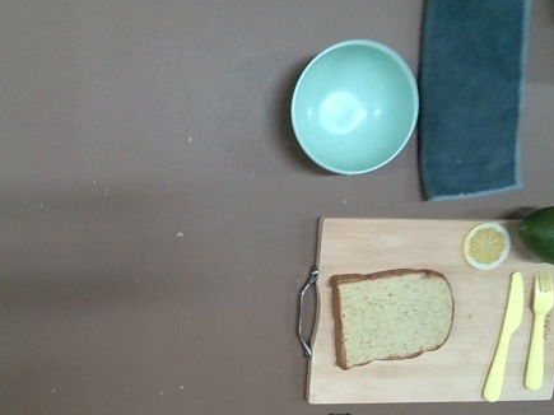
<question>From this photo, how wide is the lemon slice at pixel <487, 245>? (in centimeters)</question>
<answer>Looks like 5.8 centimeters.</answer>
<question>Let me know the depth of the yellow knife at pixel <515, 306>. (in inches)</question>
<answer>24.1 inches, roughly.</answer>
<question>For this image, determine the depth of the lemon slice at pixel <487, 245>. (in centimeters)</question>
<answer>That's 58.9 centimeters.</answer>
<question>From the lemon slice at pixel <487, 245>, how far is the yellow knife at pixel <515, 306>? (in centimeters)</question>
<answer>I get 9.3 centimeters.</answer>
